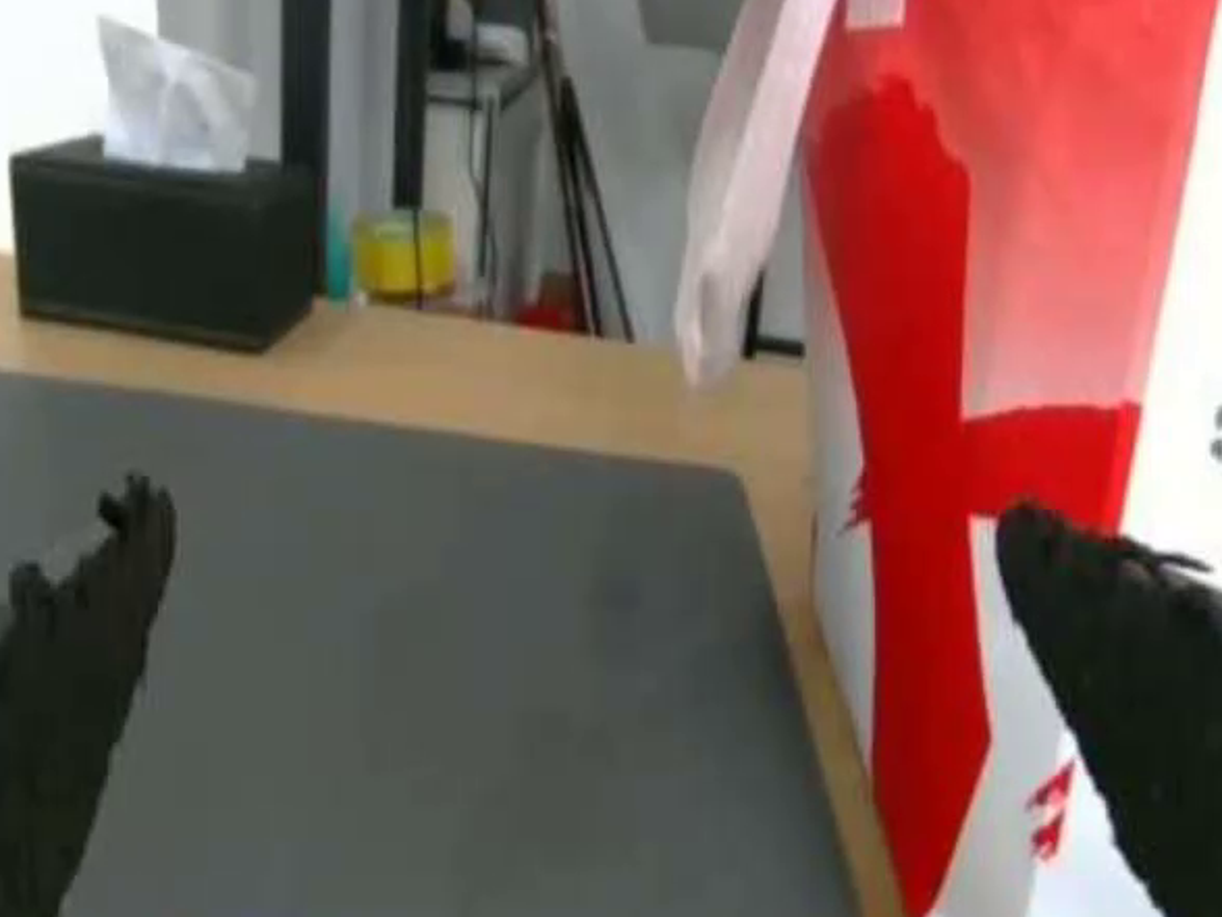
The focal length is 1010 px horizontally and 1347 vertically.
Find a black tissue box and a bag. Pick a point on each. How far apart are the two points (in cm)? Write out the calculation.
Black tissue box: pixel (206, 258), depth ~ 75.2 cm
Bag: pixel (1154, 159), depth ~ 24.0 cm
Gap in the image plane ~ 39.1 cm
Depth gap = 75.2 - 24.0 = 51.2 cm
Total distance = sqrt(gap in the image plane**2 + depth gap**2) = sqrt(39.1**2 + 51.2**2) = 64.4 cm
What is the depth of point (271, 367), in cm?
74.9
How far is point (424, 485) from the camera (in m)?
0.609
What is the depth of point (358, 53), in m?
1.298
